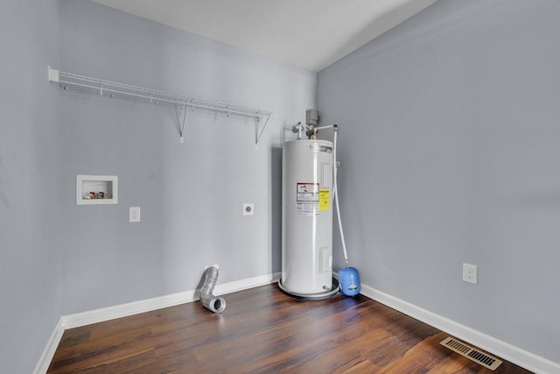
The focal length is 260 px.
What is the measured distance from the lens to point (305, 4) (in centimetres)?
201

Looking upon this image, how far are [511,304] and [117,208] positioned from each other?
2.79m

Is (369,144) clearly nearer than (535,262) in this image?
No

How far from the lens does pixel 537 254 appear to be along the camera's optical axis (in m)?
1.50

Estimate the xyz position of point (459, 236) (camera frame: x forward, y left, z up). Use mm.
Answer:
(1843, -1273, -353)

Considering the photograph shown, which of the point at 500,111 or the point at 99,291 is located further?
the point at 99,291

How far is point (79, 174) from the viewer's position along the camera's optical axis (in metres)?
1.91

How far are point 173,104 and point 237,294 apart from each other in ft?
6.07

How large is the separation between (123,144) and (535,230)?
285cm

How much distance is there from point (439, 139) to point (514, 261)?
922 millimetres

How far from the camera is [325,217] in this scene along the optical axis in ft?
8.20

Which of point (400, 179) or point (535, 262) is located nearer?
point (535, 262)

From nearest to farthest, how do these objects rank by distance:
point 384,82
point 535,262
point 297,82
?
1. point 535,262
2. point 384,82
3. point 297,82

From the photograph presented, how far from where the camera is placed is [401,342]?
69.6 inches

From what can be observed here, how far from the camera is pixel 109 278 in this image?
6.65 feet

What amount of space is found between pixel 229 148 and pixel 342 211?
1.36 metres

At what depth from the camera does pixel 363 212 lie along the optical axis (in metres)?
2.59

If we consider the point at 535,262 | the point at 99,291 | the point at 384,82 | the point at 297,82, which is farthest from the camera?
the point at 297,82

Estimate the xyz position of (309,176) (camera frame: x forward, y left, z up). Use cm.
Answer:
(244, -27, 10)

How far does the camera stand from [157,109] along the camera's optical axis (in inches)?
87.4

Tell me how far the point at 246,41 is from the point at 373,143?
1.56m

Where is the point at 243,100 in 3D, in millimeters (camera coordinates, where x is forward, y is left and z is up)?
(2652, 370, 883)

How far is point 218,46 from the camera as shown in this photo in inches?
98.8
